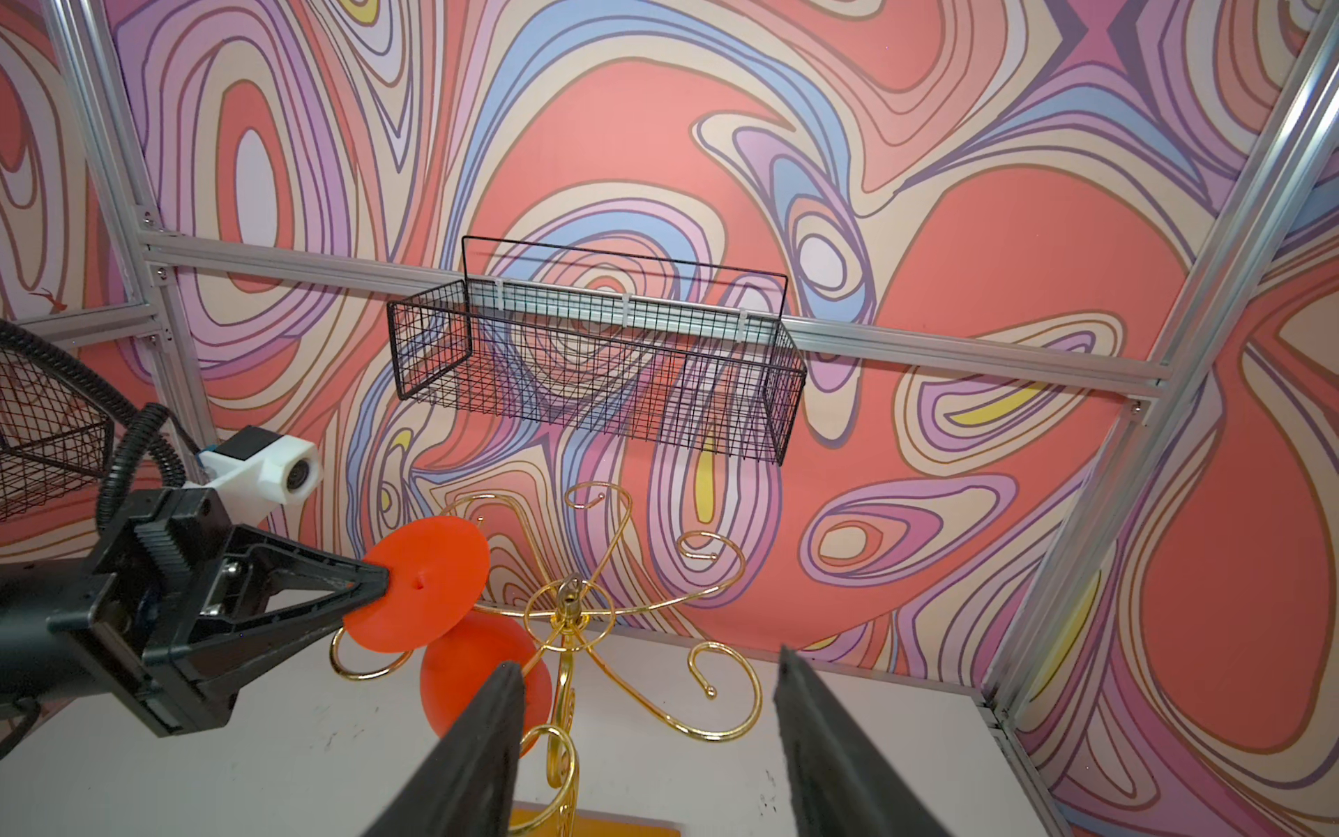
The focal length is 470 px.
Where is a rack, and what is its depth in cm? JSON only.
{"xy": [597, 358], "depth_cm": 61.5}
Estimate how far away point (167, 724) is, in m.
0.221
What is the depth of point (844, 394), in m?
0.589
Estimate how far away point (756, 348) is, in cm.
57.8
